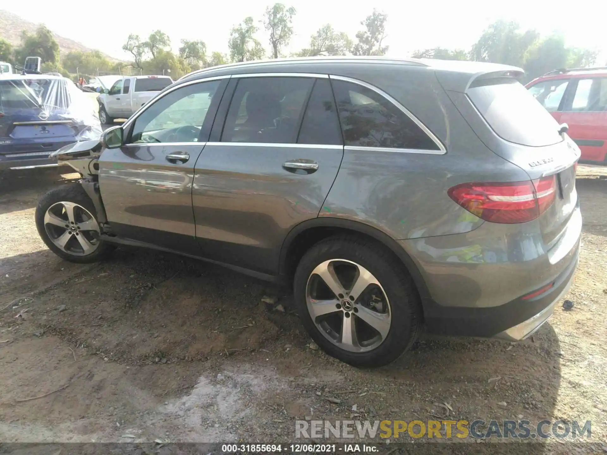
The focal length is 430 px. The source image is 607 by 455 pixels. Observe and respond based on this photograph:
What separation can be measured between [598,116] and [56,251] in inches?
312

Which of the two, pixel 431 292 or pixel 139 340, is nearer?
pixel 431 292

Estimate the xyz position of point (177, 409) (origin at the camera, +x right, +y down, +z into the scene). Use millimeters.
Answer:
(-710, 1024, 2389)

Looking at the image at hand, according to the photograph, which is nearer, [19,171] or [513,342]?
[513,342]

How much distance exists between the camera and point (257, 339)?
3.03 m

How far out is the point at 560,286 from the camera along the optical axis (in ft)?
7.68

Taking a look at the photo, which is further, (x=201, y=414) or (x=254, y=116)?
(x=254, y=116)

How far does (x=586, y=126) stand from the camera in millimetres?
6941

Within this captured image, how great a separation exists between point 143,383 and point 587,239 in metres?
4.70

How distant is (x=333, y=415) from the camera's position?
2332 millimetres

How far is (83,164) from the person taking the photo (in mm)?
4016

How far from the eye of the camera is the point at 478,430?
221cm

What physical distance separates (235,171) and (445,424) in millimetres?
1971

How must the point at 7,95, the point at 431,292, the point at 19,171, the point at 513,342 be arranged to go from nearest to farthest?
the point at 431,292 < the point at 513,342 < the point at 7,95 < the point at 19,171

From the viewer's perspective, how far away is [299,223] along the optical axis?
8.57 ft

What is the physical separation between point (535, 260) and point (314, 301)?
4.19 feet

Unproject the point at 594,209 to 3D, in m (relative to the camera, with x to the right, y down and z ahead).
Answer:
(4.04, -0.26, 5.91)

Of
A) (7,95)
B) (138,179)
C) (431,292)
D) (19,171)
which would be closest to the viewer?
(431,292)

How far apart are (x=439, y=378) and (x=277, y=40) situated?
2439 inches

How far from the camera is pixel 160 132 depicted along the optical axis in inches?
139

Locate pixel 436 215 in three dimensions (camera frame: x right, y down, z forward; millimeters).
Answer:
(668, -58, 2141)

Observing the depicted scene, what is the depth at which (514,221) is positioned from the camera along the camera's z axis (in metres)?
2.06

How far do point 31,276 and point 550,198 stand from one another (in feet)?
14.1
